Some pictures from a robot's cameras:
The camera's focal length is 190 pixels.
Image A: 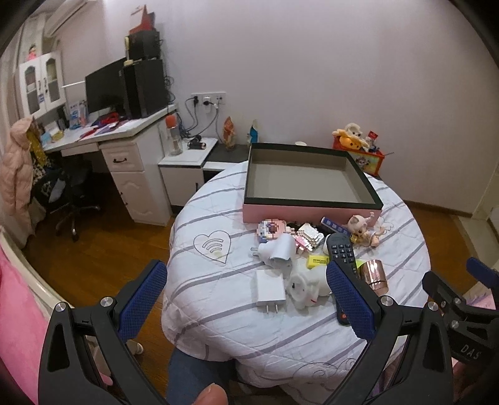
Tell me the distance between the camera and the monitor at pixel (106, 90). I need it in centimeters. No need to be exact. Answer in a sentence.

The z-distance from the camera to the monitor at pixel (106, 90) is 98 cm.

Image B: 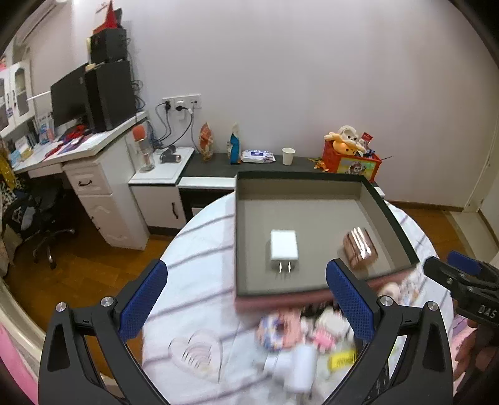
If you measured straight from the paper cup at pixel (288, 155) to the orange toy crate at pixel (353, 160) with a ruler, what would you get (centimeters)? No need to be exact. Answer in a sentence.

The orange toy crate at pixel (353, 160) lies at a distance from the paper cup at pixel (288, 155) of about 38 cm.

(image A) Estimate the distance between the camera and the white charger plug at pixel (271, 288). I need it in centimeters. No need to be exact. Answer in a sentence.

The white charger plug at pixel (271, 288) lies at roughly 24 cm from the camera.

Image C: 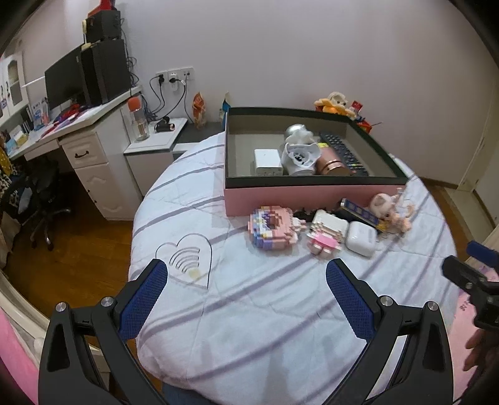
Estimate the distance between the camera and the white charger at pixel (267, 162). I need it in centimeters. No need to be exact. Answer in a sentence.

The range from the camera to the white charger at pixel (267, 162) is 27 cm.

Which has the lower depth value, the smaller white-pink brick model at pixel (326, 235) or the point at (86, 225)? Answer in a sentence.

Between the smaller white-pink brick model at pixel (326, 235) and the point at (86, 225), the one more in the foreground is the smaller white-pink brick model at pixel (326, 235).

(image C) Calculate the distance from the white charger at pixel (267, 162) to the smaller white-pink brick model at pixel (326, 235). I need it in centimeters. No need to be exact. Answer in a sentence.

The vector from the white charger at pixel (267, 162) to the smaller white-pink brick model at pixel (326, 235) has a length of 13 cm.

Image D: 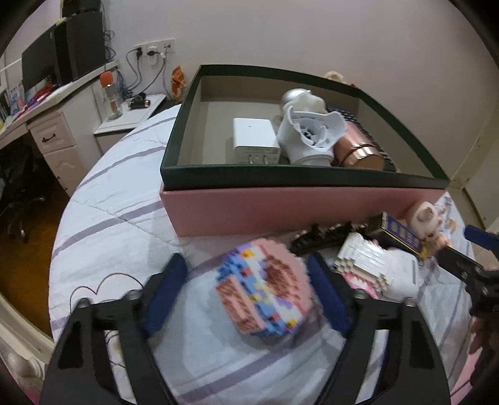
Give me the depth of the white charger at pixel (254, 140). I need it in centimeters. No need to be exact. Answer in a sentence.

The white charger at pixel (254, 140) is at a depth of 15 cm.

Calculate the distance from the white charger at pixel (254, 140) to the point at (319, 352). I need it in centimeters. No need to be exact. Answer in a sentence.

Taking depth into account, the white charger at pixel (254, 140) and the point at (319, 352) are 16 cm apart.

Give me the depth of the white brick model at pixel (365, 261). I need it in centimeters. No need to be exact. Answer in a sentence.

Judging by eye, the white brick model at pixel (365, 261) is 10 cm from the camera.

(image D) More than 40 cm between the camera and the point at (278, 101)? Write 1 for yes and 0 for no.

0

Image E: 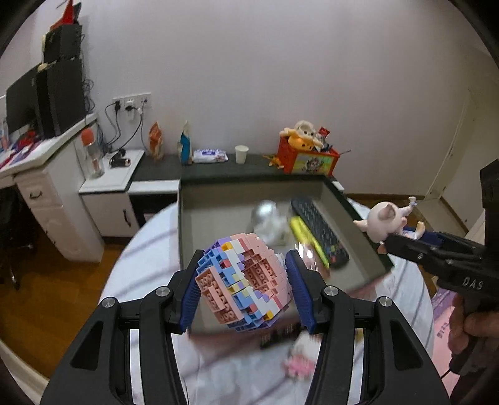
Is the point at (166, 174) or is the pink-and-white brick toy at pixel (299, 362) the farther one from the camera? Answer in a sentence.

Between the point at (166, 174) and the pink-and-white brick toy at pixel (299, 362), the greater distance from the camera belongs to the point at (166, 174).

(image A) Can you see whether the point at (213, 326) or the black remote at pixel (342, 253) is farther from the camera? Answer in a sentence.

Of the point at (213, 326) and the black remote at pixel (342, 253), the one with the larger depth is the black remote at pixel (342, 253).

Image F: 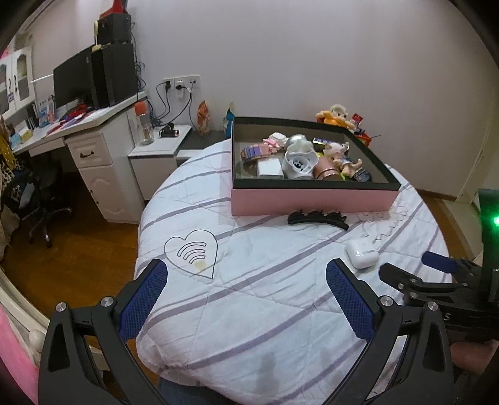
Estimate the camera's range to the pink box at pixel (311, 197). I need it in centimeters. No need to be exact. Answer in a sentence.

The pink box at pixel (311, 197) is at a depth of 24 cm.

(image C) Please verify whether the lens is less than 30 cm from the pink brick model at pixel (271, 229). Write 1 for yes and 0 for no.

1

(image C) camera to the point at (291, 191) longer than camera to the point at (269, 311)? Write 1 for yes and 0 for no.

1

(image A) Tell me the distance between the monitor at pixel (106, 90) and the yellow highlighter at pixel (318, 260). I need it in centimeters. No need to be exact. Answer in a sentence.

Taking depth into account, the monitor at pixel (106, 90) and the yellow highlighter at pixel (318, 260) are 166 cm apart.

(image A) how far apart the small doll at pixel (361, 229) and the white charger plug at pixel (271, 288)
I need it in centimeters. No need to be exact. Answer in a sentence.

The vector from the small doll at pixel (361, 229) to the white charger plug at pixel (271, 288) has a length of 20 cm.

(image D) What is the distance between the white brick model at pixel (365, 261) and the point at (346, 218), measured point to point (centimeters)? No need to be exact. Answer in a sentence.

Measured in 3D, the distance from the white brick model at pixel (365, 261) to the point at (346, 218) is 4 cm.

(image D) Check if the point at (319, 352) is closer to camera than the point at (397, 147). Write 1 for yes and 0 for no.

1

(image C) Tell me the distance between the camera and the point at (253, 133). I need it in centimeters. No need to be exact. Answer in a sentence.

The z-distance from the camera to the point at (253, 133) is 38 cm.

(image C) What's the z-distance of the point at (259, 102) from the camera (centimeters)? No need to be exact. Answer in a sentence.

The point at (259, 102) appears at a camera distance of 108 cm.

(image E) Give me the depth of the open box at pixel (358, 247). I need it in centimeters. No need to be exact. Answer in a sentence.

Judging by eye, the open box at pixel (358, 247) is 28 cm from the camera.

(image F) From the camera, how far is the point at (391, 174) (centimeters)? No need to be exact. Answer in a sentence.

From the lens, the point at (391, 174) is about 26 cm away.

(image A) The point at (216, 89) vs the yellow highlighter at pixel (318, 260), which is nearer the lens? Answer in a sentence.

Of the point at (216, 89) and the yellow highlighter at pixel (318, 260), the shallower in depth is the yellow highlighter at pixel (318, 260).

